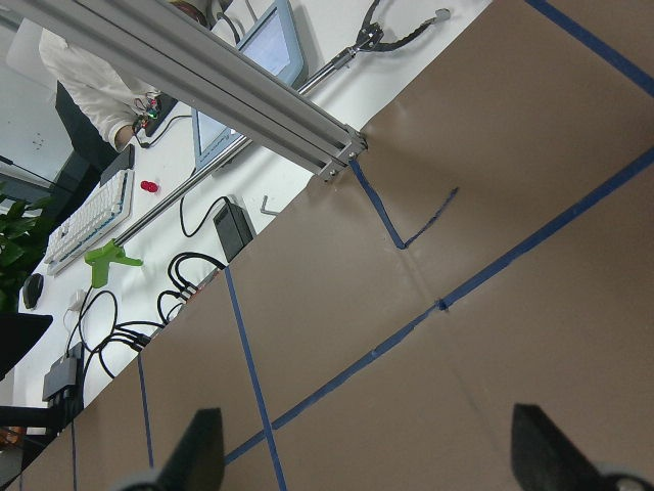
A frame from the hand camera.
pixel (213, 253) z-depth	33.0 inches.
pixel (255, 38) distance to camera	34.3 inches.
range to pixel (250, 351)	23.3 inches.
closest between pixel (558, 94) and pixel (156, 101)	Pixel (558, 94).
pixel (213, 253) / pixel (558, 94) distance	23.8 inches.
